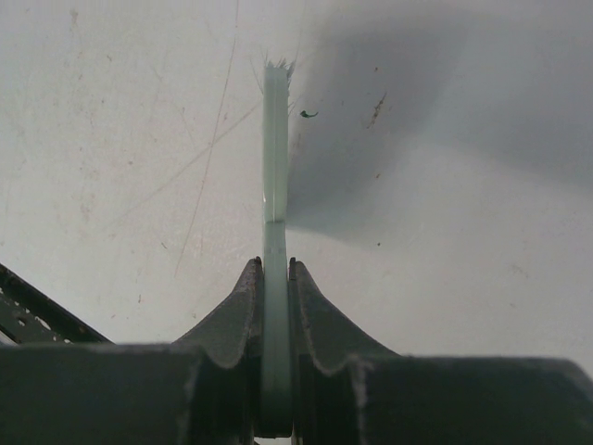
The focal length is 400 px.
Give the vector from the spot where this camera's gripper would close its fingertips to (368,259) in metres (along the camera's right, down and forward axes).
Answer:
(0.054, 0.007, 0.115)

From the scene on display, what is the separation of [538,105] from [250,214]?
191 millimetres

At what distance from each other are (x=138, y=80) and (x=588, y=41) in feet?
0.99

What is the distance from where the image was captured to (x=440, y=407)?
0.105 ft

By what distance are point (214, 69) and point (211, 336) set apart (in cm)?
25.5

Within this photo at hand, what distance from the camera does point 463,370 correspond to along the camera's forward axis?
3.4cm

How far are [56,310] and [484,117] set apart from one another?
41.7 cm

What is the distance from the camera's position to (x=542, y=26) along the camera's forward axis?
0.21m

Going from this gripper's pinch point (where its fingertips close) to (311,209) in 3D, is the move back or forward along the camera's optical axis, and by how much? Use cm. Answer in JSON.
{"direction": "forward", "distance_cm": 12.7}

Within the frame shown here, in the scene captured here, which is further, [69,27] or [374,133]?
[69,27]

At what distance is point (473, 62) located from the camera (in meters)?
0.23

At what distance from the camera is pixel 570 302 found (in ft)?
0.74

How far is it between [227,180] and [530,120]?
0.20m

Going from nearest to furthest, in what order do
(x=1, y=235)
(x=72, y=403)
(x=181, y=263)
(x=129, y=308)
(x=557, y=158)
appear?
(x=72, y=403) → (x=557, y=158) → (x=181, y=263) → (x=129, y=308) → (x=1, y=235)

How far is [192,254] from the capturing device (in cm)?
31.9

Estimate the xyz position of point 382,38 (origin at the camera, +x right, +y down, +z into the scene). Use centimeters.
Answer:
(5.2, -11.3, 24.6)

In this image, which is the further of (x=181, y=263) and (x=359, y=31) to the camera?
(x=181, y=263)

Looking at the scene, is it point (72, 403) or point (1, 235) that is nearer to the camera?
point (72, 403)

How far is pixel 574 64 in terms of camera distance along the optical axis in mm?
212

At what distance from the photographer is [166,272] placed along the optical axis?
331mm

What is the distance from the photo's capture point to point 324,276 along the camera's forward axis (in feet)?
0.91

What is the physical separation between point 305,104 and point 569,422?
10.07 inches

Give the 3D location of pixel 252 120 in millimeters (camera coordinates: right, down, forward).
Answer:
(-32, -73, 285)

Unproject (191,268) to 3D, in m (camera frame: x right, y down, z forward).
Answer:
(-0.085, 0.037, 0.321)

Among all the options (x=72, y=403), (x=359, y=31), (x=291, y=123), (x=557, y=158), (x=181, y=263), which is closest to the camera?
(x=72, y=403)

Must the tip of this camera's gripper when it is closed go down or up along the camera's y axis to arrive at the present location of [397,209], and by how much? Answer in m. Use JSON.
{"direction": "up", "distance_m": 0.025}

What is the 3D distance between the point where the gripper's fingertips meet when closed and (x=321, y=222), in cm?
12.8
